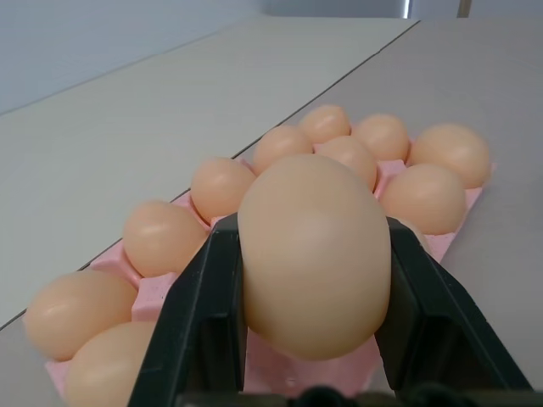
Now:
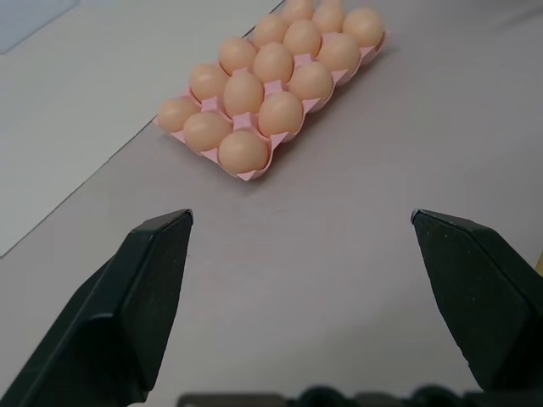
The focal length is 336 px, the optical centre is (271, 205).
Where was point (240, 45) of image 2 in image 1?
[229, 170]
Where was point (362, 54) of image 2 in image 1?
[469, 201]
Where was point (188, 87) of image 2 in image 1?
[119, 247]
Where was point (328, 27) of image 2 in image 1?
[386, 151]
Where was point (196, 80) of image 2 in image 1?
[135, 236]
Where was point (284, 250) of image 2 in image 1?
out of view
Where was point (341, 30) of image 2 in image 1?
[409, 159]
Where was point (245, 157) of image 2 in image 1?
out of view
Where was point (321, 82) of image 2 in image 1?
hidden
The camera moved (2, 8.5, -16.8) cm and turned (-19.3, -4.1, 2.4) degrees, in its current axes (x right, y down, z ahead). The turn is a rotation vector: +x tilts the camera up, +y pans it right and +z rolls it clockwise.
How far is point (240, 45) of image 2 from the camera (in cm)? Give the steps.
In image 1: (229, 170)
Lens distortion: small
With the camera's turn undone = (229, 170) rotated by (19.3, 4.1, -2.4) degrees = (246, 49)
Shift in x = 246 - 240 = 6 px, too small to triangulate
Depth ≈ 33.9 cm
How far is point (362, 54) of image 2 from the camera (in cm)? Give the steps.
In image 1: (469, 201)
Lens distortion: small
With the camera's turn undone = (469, 201) rotated by (19.3, 4.1, -2.4) degrees = (516, 69)
Shift in x = 516 - 362 = 154 px
Pixels from centre = 516 - 271 = 245 px
Depth = (focal length · move right - pixels from centre · move ahead) / shift = (336 · 2 - 245 · (-16.8)) / 154 = (672 - (-4116)) / 154 = 4788 / 154 = 31.1 cm
